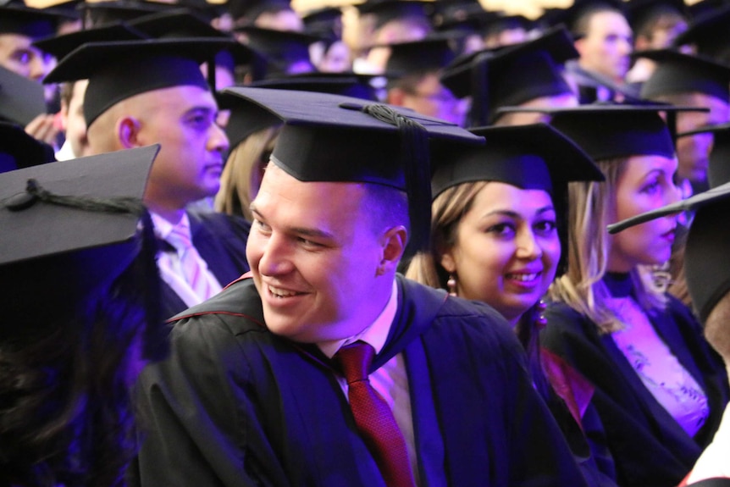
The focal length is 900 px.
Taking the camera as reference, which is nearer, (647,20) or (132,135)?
(132,135)

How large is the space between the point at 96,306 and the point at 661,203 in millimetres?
2235

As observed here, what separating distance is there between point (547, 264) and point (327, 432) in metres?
0.98

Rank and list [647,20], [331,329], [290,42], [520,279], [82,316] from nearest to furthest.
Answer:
[82,316] < [331,329] < [520,279] < [290,42] < [647,20]

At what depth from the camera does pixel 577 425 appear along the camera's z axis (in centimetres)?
262

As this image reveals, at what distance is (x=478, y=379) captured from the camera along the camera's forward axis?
2.11 m

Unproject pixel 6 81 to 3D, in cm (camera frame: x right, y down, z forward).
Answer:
(-129, -58, 323)

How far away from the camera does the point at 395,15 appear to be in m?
7.71

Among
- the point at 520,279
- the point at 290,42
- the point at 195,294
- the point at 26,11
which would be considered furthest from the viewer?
the point at 290,42

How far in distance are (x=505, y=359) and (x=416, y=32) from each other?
5864mm

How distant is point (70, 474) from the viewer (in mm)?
1315

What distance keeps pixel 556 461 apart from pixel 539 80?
2.77 meters

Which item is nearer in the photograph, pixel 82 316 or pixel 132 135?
pixel 82 316

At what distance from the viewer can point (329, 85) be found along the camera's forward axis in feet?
13.5

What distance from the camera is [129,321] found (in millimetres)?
1362

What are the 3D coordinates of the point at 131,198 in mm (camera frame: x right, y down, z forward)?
(-363, -70, 1396)

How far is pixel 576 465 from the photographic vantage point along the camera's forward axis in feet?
7.07

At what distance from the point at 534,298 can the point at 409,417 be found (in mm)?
711

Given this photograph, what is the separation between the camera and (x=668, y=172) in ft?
10.3

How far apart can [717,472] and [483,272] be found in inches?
41.8

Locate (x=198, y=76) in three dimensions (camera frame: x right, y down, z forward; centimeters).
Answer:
(-61, -61, 330)

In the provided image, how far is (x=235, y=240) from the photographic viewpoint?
335 cm

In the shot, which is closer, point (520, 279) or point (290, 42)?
point (520, 279)
